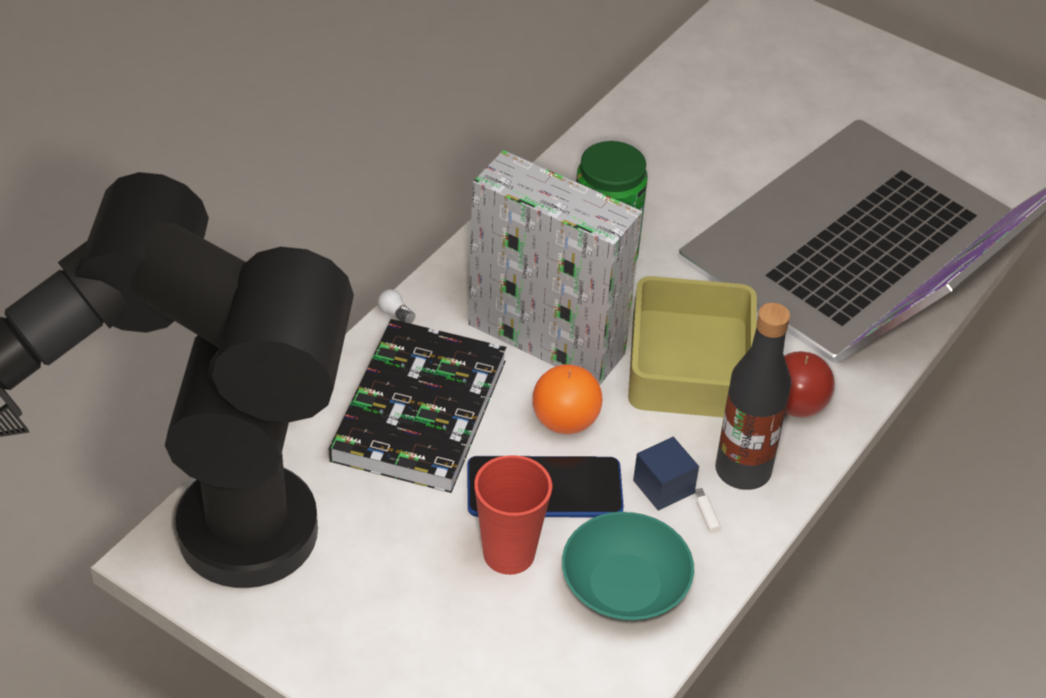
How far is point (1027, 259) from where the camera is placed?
3.291 m

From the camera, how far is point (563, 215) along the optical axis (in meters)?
1.917

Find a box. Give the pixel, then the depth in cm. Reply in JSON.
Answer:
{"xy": [552, 266], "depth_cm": 196.3}

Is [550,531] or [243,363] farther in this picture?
[550,531]

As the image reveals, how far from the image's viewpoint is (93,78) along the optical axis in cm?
351.9

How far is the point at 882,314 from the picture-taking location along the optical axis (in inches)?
83.68

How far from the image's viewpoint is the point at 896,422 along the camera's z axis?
3.020 metres

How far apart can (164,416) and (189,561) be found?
1.144m

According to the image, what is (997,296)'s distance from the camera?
10.581 ft

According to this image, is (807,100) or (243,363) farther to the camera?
(807,100)

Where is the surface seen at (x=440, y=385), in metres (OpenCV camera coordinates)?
(-0.087, 0.039, 2.009)

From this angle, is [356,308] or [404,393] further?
[356,308]

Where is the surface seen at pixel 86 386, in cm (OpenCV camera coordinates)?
(-69.3, 5.9, 300.0)

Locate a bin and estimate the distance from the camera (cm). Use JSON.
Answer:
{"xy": [688, 343], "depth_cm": 209.4}

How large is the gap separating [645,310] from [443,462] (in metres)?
0.331

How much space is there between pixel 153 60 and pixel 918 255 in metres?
1.845

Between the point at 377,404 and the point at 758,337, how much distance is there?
0.420 m

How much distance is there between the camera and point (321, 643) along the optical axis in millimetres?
1808

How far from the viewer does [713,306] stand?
6.933ft
